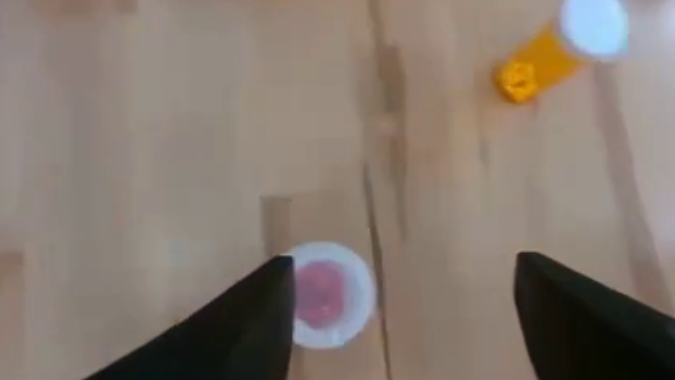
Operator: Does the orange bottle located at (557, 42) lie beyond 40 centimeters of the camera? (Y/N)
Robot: N.
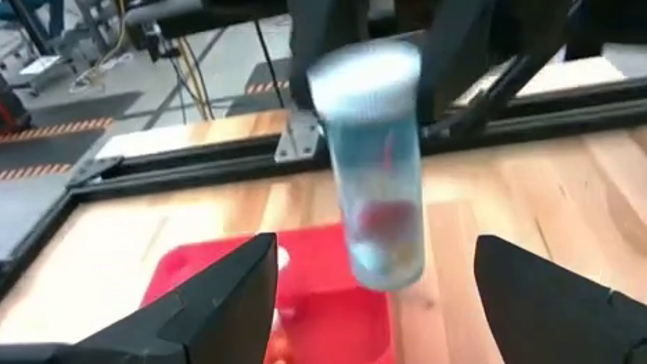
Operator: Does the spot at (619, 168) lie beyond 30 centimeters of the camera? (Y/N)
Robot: Y.
